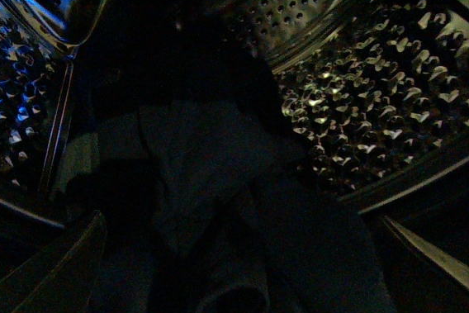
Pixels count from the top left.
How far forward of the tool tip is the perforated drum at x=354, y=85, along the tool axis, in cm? The perforated drum at x=354, y=85 is 34.1 cm ahead.
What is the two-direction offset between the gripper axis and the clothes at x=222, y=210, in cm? It's 0.3 cm to the right and 8.7 cm down in the gripper's frame.
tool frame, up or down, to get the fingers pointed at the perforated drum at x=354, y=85 You'd move down.
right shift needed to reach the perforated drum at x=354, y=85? yes
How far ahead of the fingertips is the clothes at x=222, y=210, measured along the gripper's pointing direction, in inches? 4.7 in along the approach axis.
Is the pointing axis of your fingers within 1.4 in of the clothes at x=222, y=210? no
